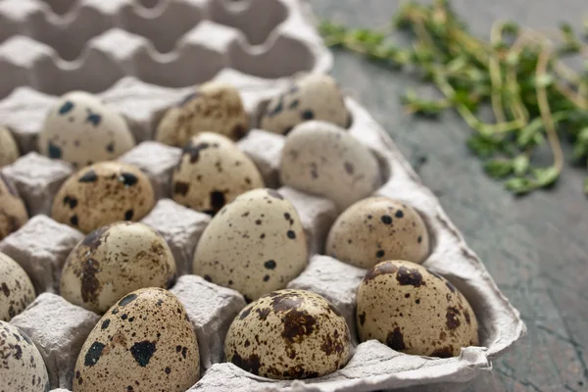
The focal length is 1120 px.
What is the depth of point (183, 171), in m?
0.300
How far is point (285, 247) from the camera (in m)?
0.273
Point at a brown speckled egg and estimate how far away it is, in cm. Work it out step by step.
Position in the image: (289, 336)
Endpoints: (226, 338), (349, 335)
Apparent size = √((349 - 226)² + (338 - 335)²) = 123 px
Actual size ≈ 2.7 cm
Distance = focal length · actual size / apparent size = 1120 · 2.7 / 123 = 24.6 cm
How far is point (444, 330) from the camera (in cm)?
25.5
